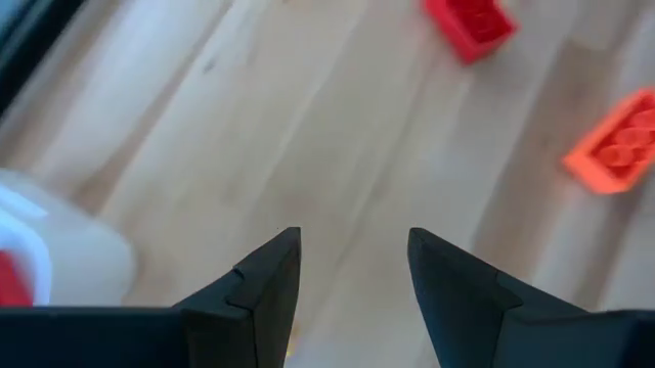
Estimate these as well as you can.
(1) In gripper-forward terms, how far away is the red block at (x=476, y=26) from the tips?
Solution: 14.0 centimeters
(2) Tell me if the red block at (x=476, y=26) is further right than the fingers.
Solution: Yes
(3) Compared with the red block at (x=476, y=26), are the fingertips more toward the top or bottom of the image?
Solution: Bottom
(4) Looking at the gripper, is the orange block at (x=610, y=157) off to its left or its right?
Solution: Right
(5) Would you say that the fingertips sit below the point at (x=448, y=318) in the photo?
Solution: No
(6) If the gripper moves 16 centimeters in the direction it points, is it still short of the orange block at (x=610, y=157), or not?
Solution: No
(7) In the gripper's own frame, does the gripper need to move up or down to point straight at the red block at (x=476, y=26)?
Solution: Up
